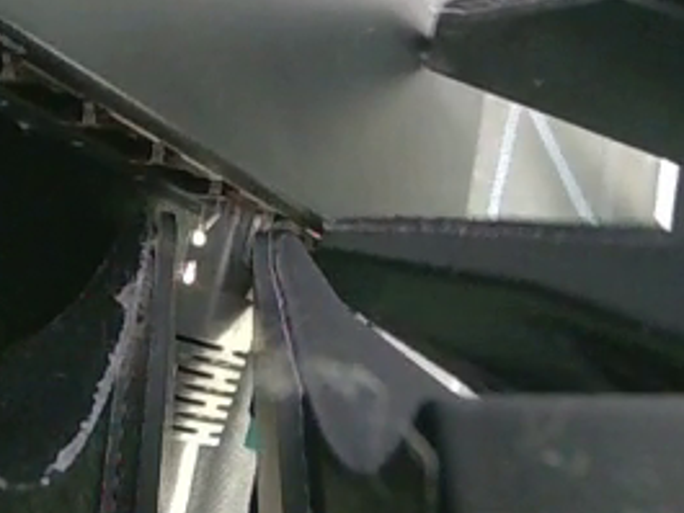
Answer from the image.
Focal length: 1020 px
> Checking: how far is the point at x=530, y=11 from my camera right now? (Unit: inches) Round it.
6 inches
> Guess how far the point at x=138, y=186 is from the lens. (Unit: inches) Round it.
6 inches
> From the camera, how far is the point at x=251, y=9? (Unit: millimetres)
125 millimetres
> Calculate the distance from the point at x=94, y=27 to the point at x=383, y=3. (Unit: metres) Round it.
0.06 metres
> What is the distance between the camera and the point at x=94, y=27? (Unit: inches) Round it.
4 inches
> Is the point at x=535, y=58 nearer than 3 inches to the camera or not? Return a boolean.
false
